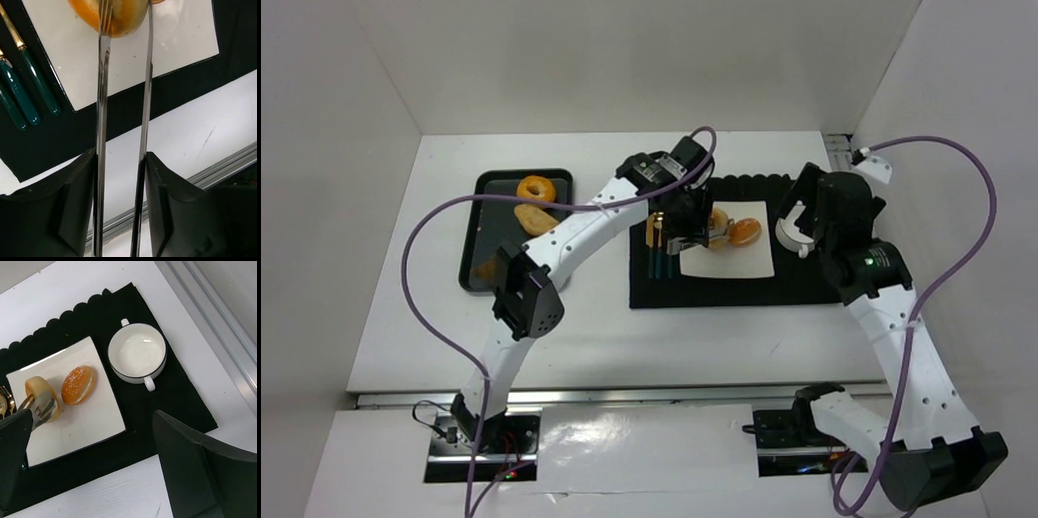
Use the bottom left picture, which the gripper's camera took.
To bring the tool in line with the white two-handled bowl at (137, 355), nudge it right.
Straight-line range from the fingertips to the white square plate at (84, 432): 27.0 cm.
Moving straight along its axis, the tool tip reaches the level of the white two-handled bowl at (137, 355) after 24.1 cm.
